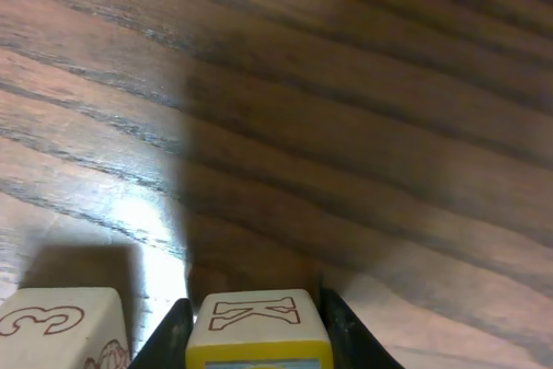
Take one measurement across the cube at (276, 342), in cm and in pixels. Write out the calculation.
Real size ≈ 2.9 cm
Edges: (188, 342), (329, 342)
Apparent size = 329 - 188 = 141 px
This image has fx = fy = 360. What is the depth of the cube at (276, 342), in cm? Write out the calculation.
Depth = focal length × real size / apparent size = 360 × 2.9 / 141 = 7.4 cm
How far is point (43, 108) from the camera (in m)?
0.083
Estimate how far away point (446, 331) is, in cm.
10.3
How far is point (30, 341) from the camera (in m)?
0.079
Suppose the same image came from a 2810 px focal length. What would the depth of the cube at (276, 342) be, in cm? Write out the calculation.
Depth = focal length × real size / apparent size = 2810 × 2.9 / 141 = 57.8 cm
